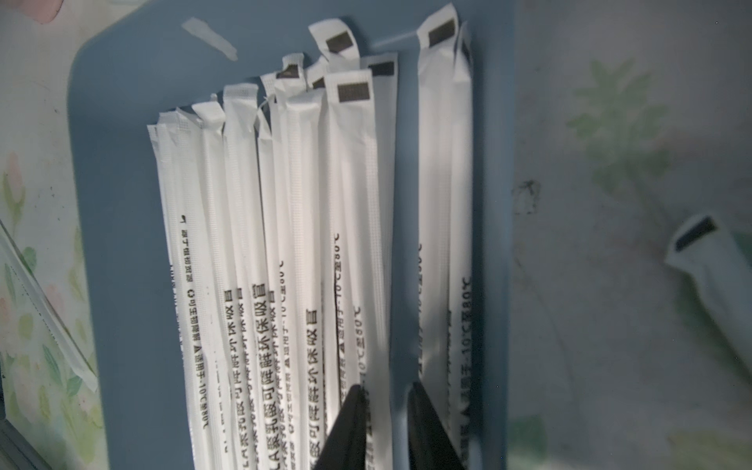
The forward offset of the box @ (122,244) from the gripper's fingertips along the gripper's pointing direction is 5.6 centimetres.
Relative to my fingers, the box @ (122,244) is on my left.
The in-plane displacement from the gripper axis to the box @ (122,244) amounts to 13.2 centimetres left and 2.7 centimetres up.
